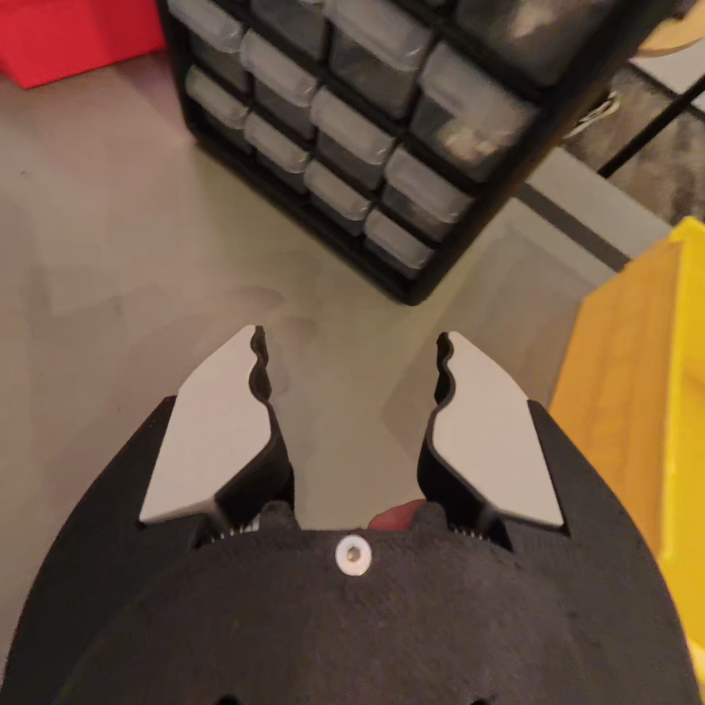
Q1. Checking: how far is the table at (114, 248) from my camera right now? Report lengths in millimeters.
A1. 219 millimeters

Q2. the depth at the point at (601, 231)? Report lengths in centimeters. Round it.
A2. 39 centimeters

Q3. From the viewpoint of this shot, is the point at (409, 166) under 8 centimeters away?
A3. No

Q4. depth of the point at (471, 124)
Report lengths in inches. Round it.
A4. 5 inches

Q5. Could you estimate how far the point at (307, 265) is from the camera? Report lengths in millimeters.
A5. 257 millimeters

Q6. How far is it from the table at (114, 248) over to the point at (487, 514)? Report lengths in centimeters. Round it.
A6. 28 centimeters

